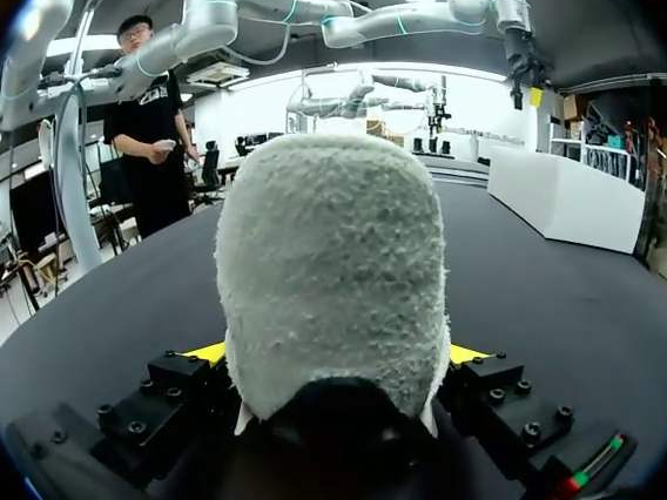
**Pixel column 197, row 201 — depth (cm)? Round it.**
The camera is 386 centimeters from pixel column 197, row 201.

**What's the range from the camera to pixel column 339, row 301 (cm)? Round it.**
Roughly 6 centimeters from the viewpoint.

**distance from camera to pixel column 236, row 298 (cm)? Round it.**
6 centimeters from the camera.

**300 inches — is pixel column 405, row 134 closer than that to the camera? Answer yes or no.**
Yes.

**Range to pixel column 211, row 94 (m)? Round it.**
It's roughly 4.37 meters from the lens.

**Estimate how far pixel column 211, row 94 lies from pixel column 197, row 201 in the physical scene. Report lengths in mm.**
approx 2814 millimeters

